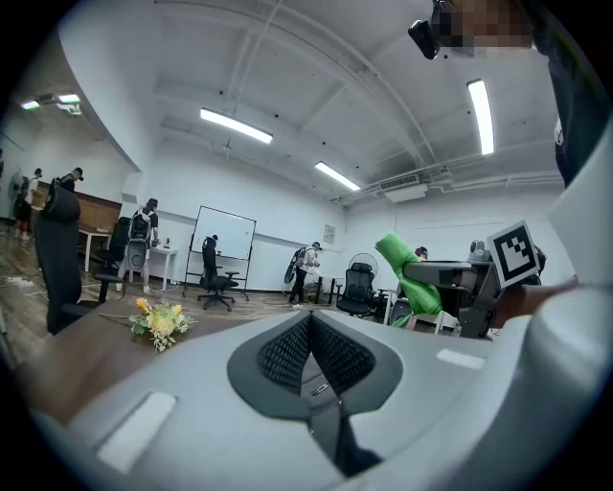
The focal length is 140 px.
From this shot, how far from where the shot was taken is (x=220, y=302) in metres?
2.207

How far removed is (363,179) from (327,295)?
325.8 centimetres

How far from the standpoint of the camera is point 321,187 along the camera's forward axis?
12.457 ft

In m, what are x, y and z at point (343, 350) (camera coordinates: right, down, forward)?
(0.023, 0.069, 0.077)

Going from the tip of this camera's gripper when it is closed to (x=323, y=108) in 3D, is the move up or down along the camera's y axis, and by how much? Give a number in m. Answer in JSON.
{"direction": "up", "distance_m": 2.052}

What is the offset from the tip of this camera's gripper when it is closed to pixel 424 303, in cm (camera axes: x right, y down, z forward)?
(15.8, 3.5, 5.2)

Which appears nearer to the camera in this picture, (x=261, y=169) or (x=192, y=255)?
(x=192, y=255)

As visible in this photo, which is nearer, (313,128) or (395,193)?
(313,128)

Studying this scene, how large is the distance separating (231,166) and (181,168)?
43.29 inches

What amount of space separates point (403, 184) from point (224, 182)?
376.9 cm

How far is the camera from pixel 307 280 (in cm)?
392.9

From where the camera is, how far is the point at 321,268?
4203 mm

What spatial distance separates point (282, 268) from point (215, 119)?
3256 mm

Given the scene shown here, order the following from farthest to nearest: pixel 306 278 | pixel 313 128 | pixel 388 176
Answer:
pixel 306 278 > pixel 388 176 > pixel 313 128

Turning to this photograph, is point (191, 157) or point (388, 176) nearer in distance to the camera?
point (191, 157)

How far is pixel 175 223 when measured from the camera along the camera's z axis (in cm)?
233.6

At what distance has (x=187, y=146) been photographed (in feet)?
7.442

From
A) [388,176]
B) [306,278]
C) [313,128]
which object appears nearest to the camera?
[313,128]

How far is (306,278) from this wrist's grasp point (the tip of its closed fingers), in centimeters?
392.8

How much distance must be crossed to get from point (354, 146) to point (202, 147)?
3225 millimetres

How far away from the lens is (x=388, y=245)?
0.210 m

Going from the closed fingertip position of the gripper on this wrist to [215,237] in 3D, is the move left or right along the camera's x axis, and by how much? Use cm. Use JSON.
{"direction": "left", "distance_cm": 177.2}

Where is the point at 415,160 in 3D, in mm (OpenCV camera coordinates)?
(2079, -1550, 2193)

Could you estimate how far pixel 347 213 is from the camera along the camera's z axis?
15.609ft

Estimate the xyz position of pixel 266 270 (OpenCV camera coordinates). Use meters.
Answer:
(-0.973, 0.720, 3.361)

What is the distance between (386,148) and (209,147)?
366.7 centimetres

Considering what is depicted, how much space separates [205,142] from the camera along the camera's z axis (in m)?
2.284
